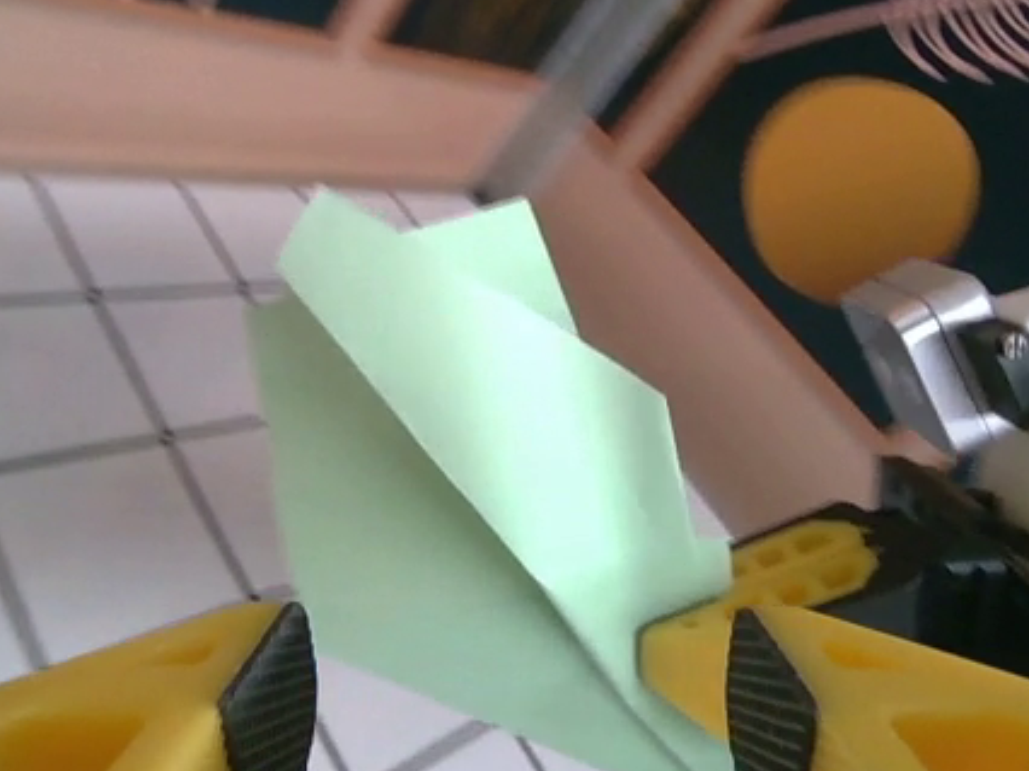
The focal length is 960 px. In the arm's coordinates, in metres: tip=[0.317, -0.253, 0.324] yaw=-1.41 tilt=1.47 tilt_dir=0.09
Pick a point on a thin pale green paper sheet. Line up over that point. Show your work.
Thin pale green paper sheet: pixel (481, 511)
Where the gripper would land: below the picture
Error right in the picture ~ 0.041 m
Error up in the picture ~ 0.103 m
Picture right, in the arm's axes = (cos(yaw), sin(yaw)) = (cos(-1.41), sin(-1.41)) = (0.160, -0.987)
Picture up, in the arm's axes = (-sin(yaw), cos(yaw)) = (0.987, 0.160)
Move = error right * picture right + error up * picture up = 0.041 * (0.160, -0.987) + 0.103 * (0.987, 0.160) = (0.108, -0.024) m
Target = tip + move = (0.317, -0.253) + (0.108, -0.024) = (0.425, -0.277) m
Distance to move = sqrt(0.108**2 + (-0.024)**2) = 0.111 m
Lined up before moving (within 0.02 m)? 0.111 >= 0.02, so no
